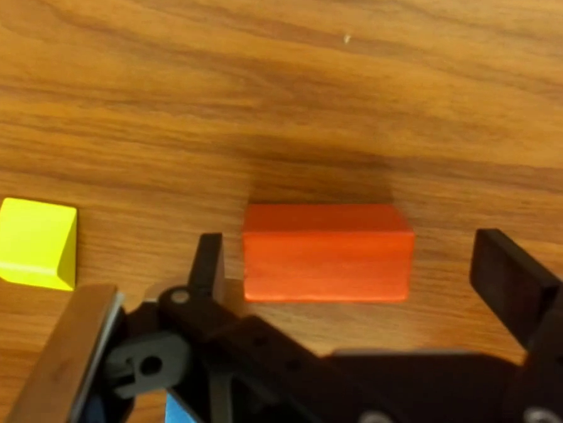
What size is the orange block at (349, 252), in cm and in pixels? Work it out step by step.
Actual size ≈ 5.8 cm
Endpoints: (244, 252), (411, 252)
Apparent size = 411 - 244 = 167 px
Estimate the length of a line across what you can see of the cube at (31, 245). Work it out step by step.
Actual size ≈ 3.4 cm
Endpoints: (26, 284), (38, 202)
Apparent size = √((38 - 26)² + (284 - 202)²) = 83 px
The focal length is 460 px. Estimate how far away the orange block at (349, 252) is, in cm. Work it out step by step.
Distance = focal length · actual size / apparent size = 460 · 5.8 / 167 = 16.0 cm
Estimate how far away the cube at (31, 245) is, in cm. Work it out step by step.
Distance = focal length · actual size / apparent size = 460 · 3.4 / 83 = 18.8 cm
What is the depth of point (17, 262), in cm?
17.7
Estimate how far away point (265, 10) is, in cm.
16.4
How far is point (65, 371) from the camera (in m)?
0.09
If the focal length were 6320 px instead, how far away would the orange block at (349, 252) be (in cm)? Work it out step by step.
Distance = focal length · actual size / apparent size = 6320 · 5.8 / 167 = 219.5 cm
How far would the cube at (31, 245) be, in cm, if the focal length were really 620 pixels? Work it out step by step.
Distance = focal length · actual size / apparent size = 620 · 3.4 / 83 = 25.4 cm
